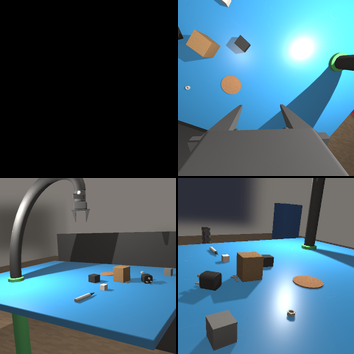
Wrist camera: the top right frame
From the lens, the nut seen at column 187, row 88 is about 16.9 in away.
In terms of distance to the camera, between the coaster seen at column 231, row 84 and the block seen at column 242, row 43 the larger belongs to the coaster.
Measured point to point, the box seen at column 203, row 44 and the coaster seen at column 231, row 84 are 7.6 in apart.
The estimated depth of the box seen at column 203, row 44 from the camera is 12.4 in.
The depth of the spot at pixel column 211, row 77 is 16.7 in.
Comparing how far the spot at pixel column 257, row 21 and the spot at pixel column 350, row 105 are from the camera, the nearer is the spot at pixel column 257, row 21.
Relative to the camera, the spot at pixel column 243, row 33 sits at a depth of 15.0 in.
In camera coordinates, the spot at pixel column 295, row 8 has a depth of 14.4 in.
